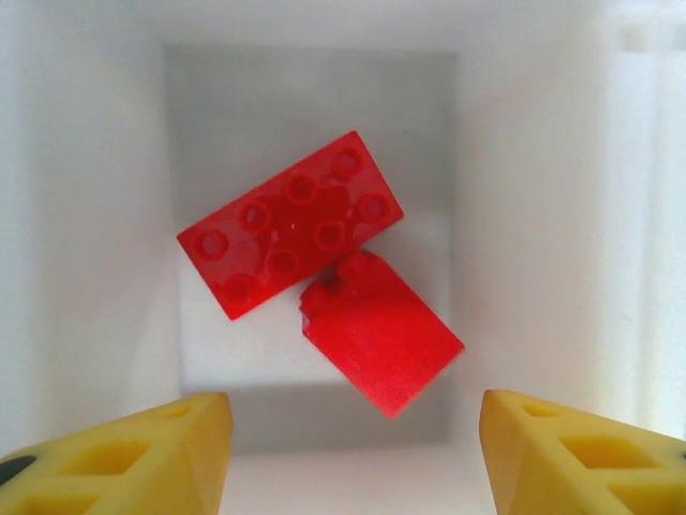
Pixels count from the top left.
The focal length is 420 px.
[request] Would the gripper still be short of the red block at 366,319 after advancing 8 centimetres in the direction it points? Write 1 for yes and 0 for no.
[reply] 0
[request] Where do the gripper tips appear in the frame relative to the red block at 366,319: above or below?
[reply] below
